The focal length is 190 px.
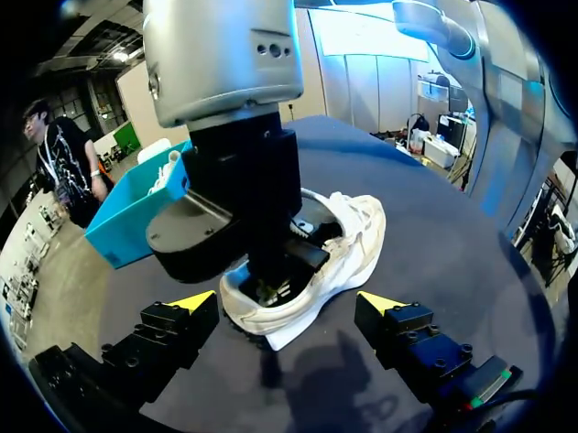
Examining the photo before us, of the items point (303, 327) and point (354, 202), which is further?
point (354, 202)

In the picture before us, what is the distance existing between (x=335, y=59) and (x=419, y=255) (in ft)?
7.280

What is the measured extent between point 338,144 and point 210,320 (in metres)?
0.651

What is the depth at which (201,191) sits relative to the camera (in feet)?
0.413

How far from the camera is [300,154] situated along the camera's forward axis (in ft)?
1.989

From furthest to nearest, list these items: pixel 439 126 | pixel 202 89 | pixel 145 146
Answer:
pixel 145 146, pixel 439 126, pixel 202 89

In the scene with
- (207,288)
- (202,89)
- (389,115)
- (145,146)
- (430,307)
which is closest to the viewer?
(202,89)

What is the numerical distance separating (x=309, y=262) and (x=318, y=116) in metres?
1.001

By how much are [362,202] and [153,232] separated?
275mm

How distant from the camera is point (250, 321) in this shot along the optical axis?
166 millimetres

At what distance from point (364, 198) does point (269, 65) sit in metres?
0.269

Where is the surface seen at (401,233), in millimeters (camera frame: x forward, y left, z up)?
(309, -205, -30)

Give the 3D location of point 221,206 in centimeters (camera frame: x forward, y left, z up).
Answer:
(11.2, 4.1, 0.6)

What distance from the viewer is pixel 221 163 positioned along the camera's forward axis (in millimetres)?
94

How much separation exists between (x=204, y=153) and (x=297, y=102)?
2124 mm

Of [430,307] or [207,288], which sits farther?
[207,288]

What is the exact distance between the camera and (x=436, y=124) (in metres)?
1.891

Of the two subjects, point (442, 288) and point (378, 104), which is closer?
point (442, 288)

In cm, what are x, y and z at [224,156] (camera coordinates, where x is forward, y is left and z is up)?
(9.6, 3.4, 3.2)

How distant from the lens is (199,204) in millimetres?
125

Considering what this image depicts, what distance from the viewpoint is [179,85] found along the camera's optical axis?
0.207 ft

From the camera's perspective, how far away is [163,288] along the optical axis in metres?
0.306

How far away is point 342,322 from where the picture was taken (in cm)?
22.3
